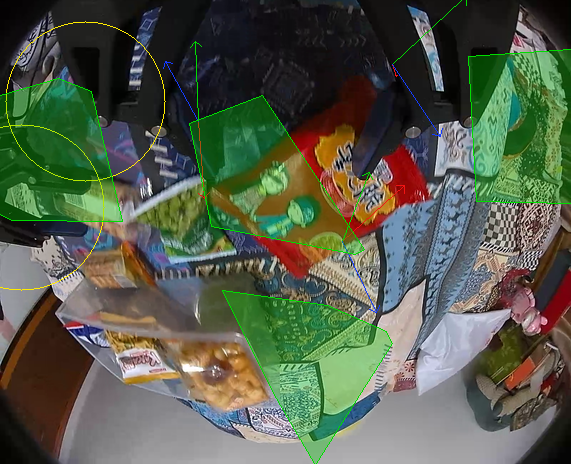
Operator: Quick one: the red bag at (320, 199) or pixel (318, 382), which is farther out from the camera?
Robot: pixel (318, 382)
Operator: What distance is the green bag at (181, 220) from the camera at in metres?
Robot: ~0.125 metres
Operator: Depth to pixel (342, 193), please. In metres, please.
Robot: ~0.121 metres
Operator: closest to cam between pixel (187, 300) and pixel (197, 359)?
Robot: pixel (197, 359)
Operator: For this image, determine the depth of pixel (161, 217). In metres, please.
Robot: ~0.121 metres
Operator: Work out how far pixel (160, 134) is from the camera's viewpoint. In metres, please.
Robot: ~0.070 metres
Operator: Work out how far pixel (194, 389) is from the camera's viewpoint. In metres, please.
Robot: ~0.138 metres
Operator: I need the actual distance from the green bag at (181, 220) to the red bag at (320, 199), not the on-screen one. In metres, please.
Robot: ~0.085 metres
